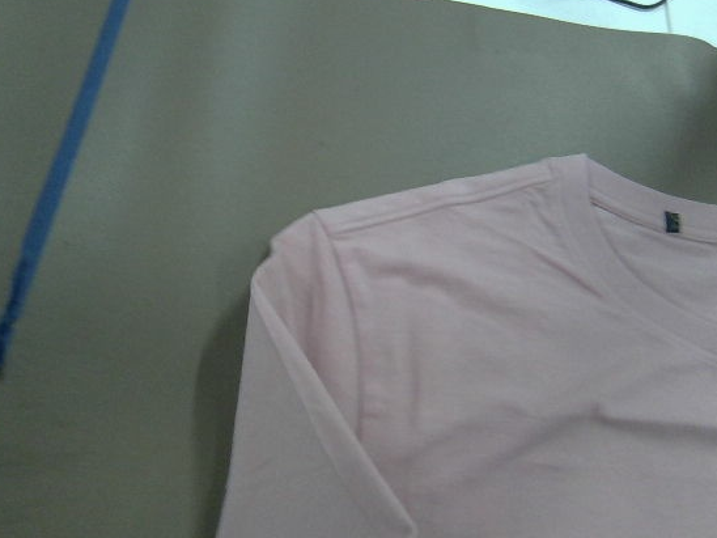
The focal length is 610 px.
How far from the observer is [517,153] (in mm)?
330

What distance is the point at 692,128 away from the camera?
0.356 metres

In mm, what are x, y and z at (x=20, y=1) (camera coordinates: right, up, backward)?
(-178, 141, -323)

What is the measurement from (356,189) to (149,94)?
11.6cm

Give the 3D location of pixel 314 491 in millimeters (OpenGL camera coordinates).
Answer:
(-16, -82, -224)

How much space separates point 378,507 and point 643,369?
0.157m

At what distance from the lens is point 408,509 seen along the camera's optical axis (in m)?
0.252

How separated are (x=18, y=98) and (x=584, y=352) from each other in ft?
0.989

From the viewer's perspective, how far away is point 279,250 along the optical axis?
28.7 centimetres

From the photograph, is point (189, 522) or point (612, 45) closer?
point (189, 522)

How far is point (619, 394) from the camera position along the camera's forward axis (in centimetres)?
28.6

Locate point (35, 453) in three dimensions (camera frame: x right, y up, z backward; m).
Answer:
(-0.128, -0.073, -0.239)

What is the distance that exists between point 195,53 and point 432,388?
0.699 ft

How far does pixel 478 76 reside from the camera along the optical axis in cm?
34.7

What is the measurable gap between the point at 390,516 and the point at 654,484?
0.450 ft

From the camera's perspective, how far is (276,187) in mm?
301

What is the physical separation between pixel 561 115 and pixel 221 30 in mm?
194

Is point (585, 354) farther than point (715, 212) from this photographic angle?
No

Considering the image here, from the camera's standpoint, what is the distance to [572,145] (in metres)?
0.338

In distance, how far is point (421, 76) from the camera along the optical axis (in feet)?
1.120

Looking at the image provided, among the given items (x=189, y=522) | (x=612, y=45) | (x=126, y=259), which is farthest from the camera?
(x=612, y=45)

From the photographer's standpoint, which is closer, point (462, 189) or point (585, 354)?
point (585, 354)

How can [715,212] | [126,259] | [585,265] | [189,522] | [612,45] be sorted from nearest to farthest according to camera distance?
[189,522] → [126,259] → [585,265] → [715,212] → [612,45]
